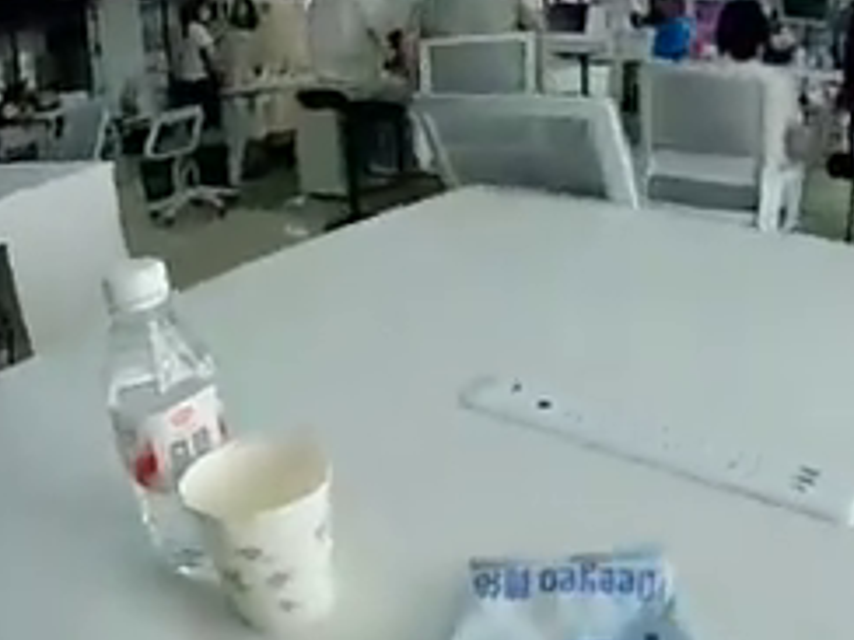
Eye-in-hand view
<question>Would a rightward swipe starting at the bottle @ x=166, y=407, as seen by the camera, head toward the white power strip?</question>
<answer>yes</answer>
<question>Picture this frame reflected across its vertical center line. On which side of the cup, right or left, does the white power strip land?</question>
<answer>left</answer>
